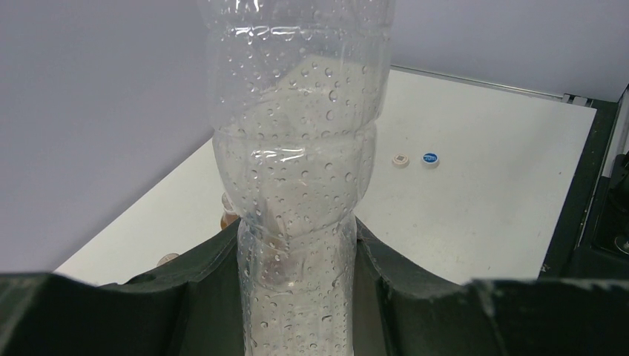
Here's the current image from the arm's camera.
Less than 88 centimeters between the lens and point (67, 208)?
A) No
B) Yes
B
What is the direct line distance between point (100, 80) and point (67, 208)?
A) 24.3 centimeters
B) 12.4 centimeters
A
From point (157, 158), how far is point (463, 246)?
A) 110.8 centimeters
B) 62.4 centimeters
B
